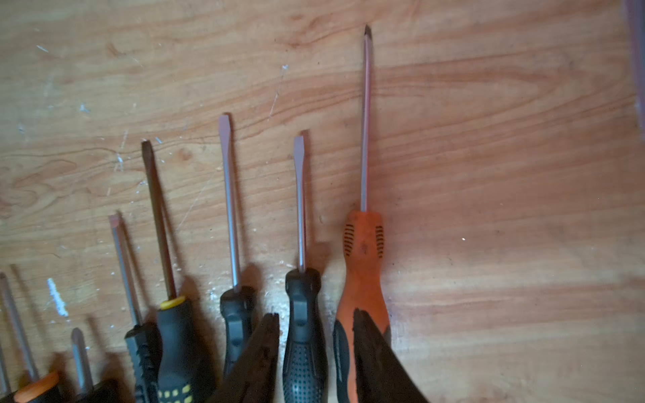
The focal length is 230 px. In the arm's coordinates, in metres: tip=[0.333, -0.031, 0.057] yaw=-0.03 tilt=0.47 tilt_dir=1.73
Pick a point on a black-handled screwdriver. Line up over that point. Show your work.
Black-handled screwdriver: pixel (301, 296)
Going straight down, the gripper lands at: (324, 285)
Error right in the picture ≈ -0.011 m
Error up in the picture ≈ 0.001 m
Picture right, in the arm's axes = (cos(yaw), sin(yaw)) = (cos(-0.03), sin(-0.03)) = (1.000, -0.030)
Picture up, in the arm's axes = (-sin(yaw), cos(yaw)) = (0.030, 1.000)
Move = error right · picture right + error up · picture up = -0.011 · (1.000, -0.030) + 0.001 · (0.030, 1.000) = (-0.011, 0.001) m
Goal = tip + move = (0.333, -0.031) + (-0.011, 0.001) = (0.322, -0.030) m
Distance to move = √((-0.011)² + 0.001²) = 0.011 m
Lined up to begin with (within 0.02 m)? 0.011 < 0.02, so yes
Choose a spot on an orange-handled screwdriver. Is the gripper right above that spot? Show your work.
Orange-handled screwdriver: pixel (364, 265)
Going straight down, the gripper lands at: (324, 285)
Error right in the picture ≈ 0.022 m
Error up in the picture ≈ 0.019 m
Picture right, in the arm's axes = (cos(yaw), sin(yaw)) = (cos(-0.03), sin(-0.03)) = (1.000, -0.030)
Picture up, in the arm's axes = (-sin(yaw), cos(yaw)) = (0.030, 1.000)
Move = error right · picture right + error up · picture up = 0.022 · (1.000, -0.030) + 0.019 · (0.030, 1.000) = (0.023, 0.018) m
Goal = tip + move = (0.333, -0.031) + (0.023, 0.018) = (0.356, -0.013) m
Distance to move = √(0.023² + 0.018²) = 0.029 m
Lined up (within 0.02 m)? 0.029 ≥ 0.02, so no
